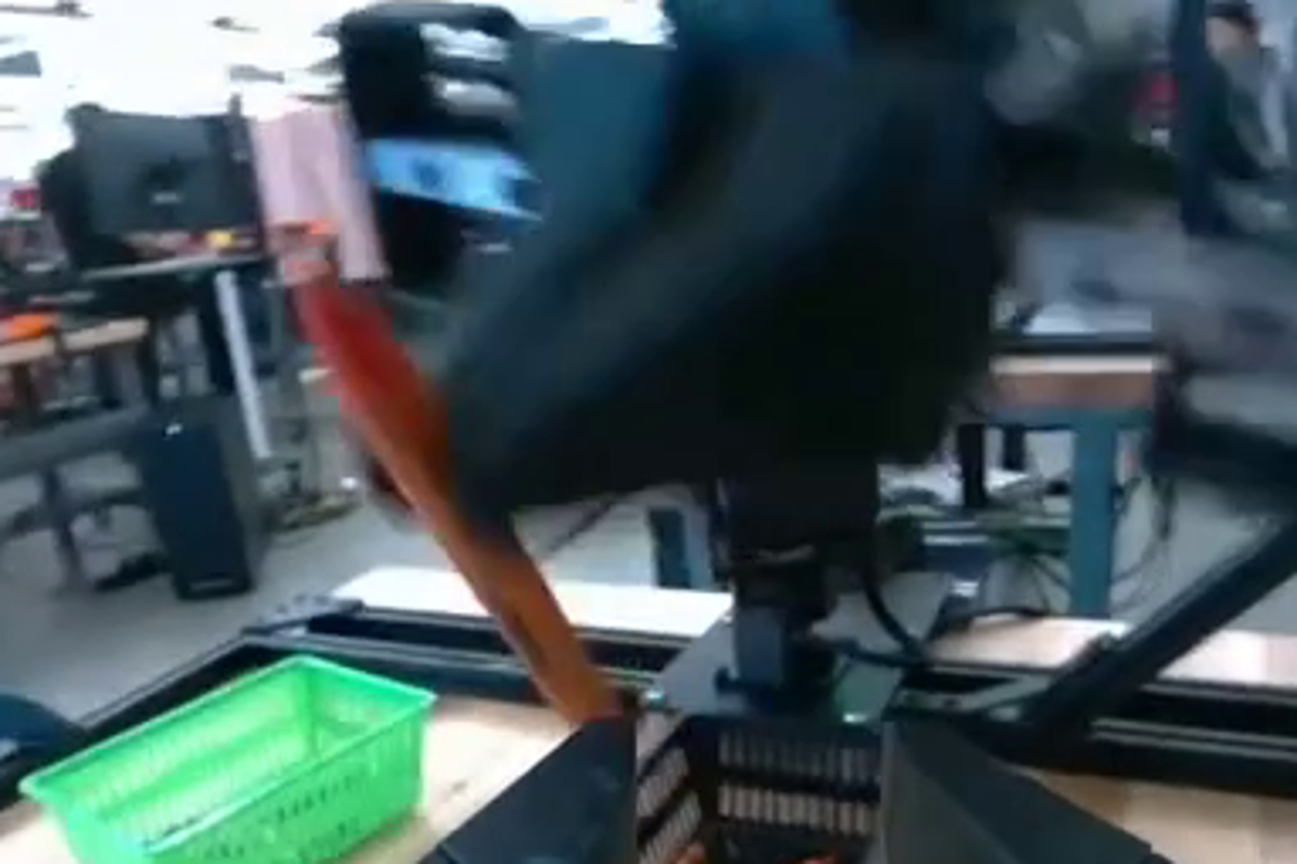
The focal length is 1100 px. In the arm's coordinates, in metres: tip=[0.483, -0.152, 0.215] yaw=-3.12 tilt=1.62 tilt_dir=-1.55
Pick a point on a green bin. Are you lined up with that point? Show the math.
Green bin: pixel (225, 841)
Going straight down, the gripper lands: below the image
Gap right in the image ≈ -0.207 m
Gap up in the image ≈ 0.294 m
Image right, in the arm's axes = (cos(yaw), sin(yaw)) = (cos(-3.12), sin(-3.12)) = (-1.000, -0.022)
Image up, in the arm's axes = (-sin(yaw), cos(yaw)) = (0.022, -1.000)
Move = gap right × image right + gap up × image up = -0.207 × (-1.000, -0.022) + 0.294 × (0.022, -1.000) = (0.213, -0.289) m
Target = tip + move = (0.483, -0.152) + (0.213, -0.289) = (0.696, -0.441) m
Distance to move = √(0.213² + (-0.289)²) = 0.359 m
Lined up (within 0.02 m)? 0.359 ≥ 0.02, so no
